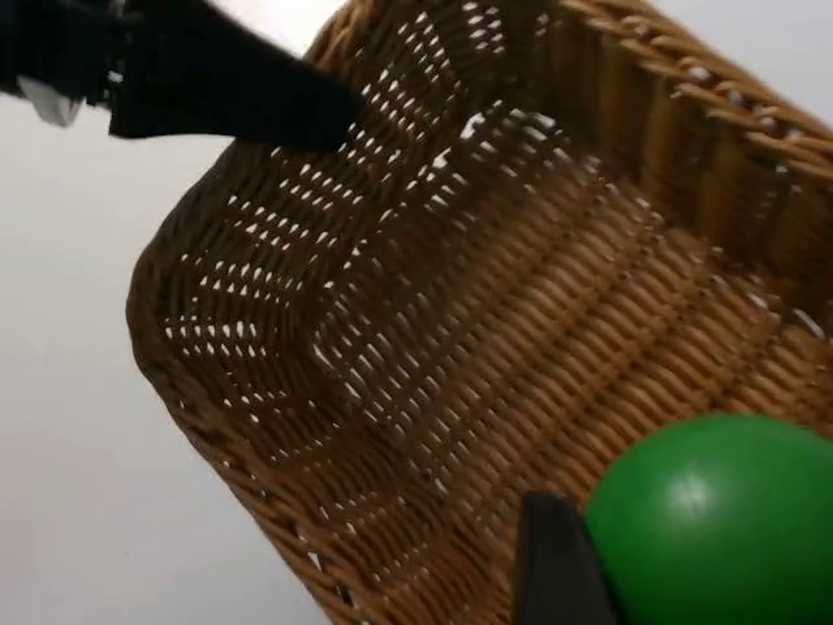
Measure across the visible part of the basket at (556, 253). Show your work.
True size ≈ 21.2 cm
Edge pixels: (195, 447), (789, 104)
Size in the image = √((789 − 195)² + (447 − 104)²) = 686 px
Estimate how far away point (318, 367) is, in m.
0.357
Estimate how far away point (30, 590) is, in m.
0.412
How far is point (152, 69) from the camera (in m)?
0.221
